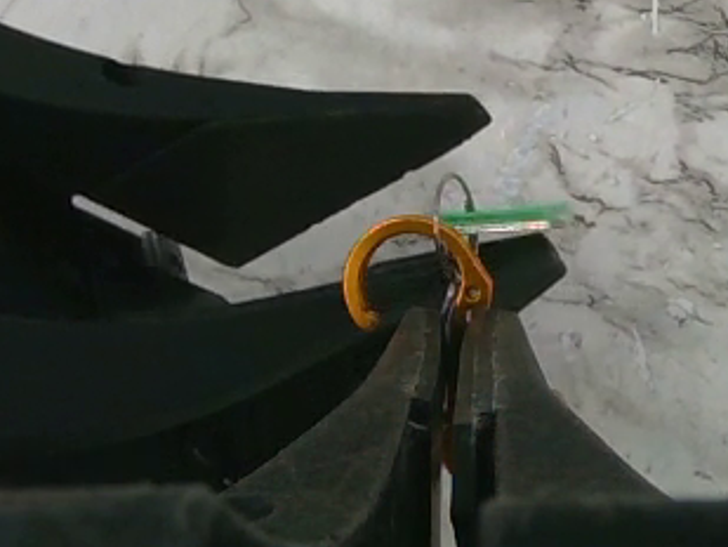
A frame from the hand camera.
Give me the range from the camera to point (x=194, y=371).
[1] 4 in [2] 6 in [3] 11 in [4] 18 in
[2] 6 in
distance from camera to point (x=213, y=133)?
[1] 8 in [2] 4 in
[1] 8 in
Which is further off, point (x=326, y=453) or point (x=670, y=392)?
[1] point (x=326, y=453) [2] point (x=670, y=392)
[2] point (x=670, y=392)
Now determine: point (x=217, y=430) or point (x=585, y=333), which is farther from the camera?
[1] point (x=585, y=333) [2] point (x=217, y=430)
[1] point (x=585, y=333)
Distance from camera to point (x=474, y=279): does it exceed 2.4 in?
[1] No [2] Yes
[2] Yes
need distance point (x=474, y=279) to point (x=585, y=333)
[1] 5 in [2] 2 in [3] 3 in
[1] 5 in
